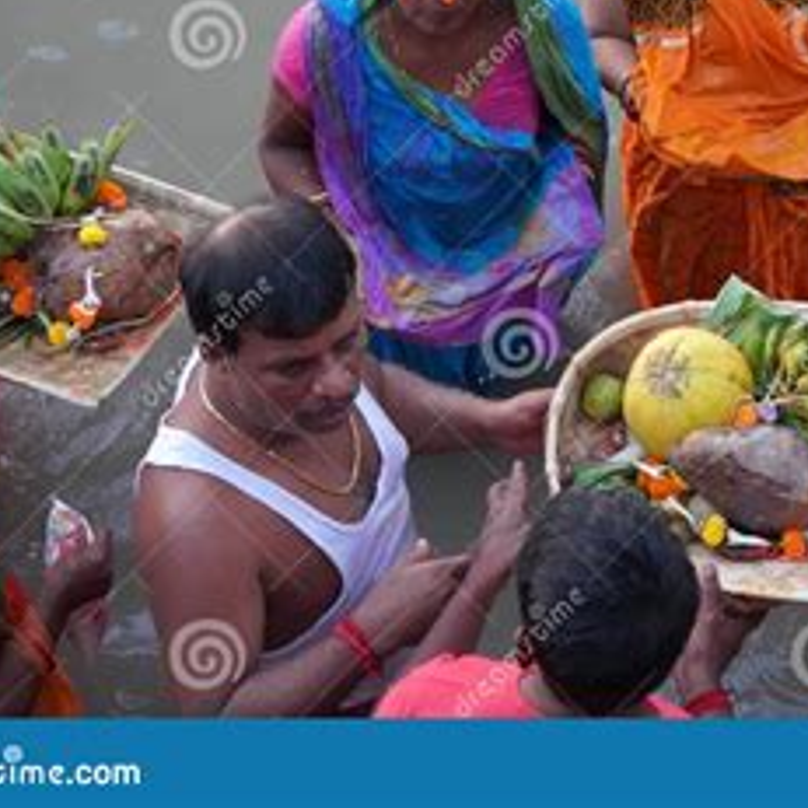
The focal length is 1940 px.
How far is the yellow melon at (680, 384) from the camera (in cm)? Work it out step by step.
Edge pixels: (665, 329), (665, 459)
Actual size ~ 21.7 cm
Size in pixels = 459 - 329 = 130 px
Depth = focal length * actual size / size in pixels = 1940 * 21.7 / 130 = 323.8 cm
